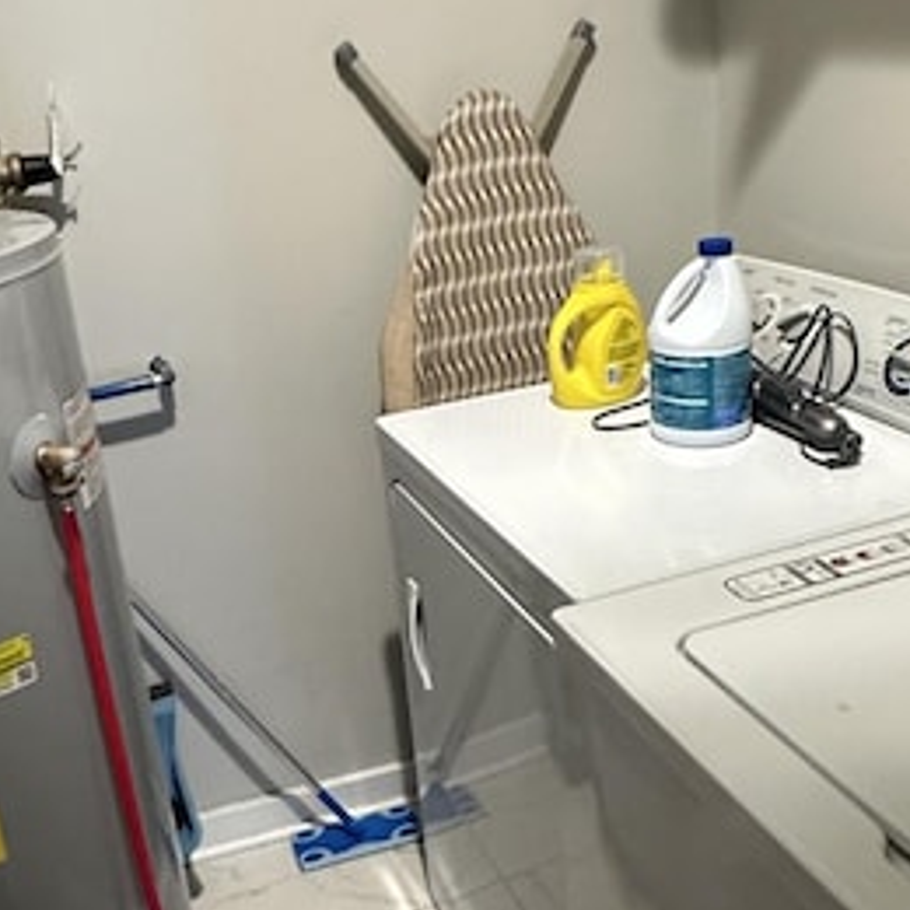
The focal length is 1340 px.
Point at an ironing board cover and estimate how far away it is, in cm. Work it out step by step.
Position in the image: (481, 260)
Edges: (449, 400), (512, 103)
Span in the image = sqrt((512 - 449)^2 + (400 - 103)^2) = 304 px
Real span ≈ 41.4 cm
Distance from the camera = focal length * real span / span in the image = 1340 * 41.4 / 304 = 182.5 cm
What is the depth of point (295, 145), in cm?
180.4
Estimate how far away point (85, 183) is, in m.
1.731
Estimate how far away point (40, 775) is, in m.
1.381
